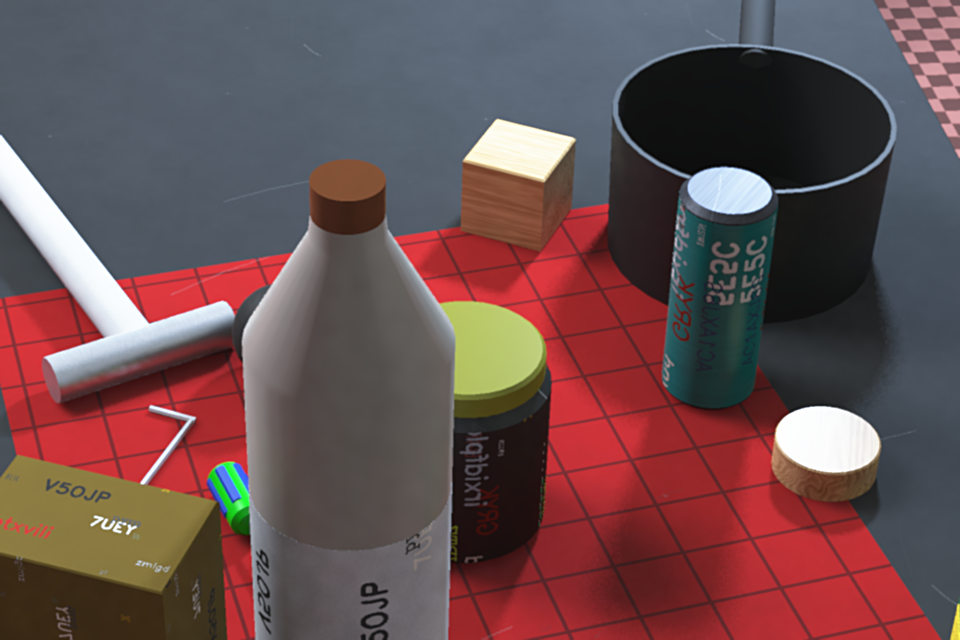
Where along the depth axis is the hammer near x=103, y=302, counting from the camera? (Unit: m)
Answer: The photo places the hammer near x=103, y=302 at a depth of 1.28m.
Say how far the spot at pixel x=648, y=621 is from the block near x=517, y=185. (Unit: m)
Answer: The segment joining the spot at pixel x=648, y=621 and the block near x=517, y=185 has a length of 0.34m.
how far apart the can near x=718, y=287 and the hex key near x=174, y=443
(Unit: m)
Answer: The Euclidean distance from the can near x=718, y=287 to the hex key near x=174, y=443 measures 0.31m.
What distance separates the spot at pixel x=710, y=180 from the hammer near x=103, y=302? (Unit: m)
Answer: The estimated distance from the hammer near x=103, y=302 to the spot at pixel x=710, y=180 is 0.36m.
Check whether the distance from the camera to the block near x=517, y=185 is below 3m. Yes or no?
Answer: yes
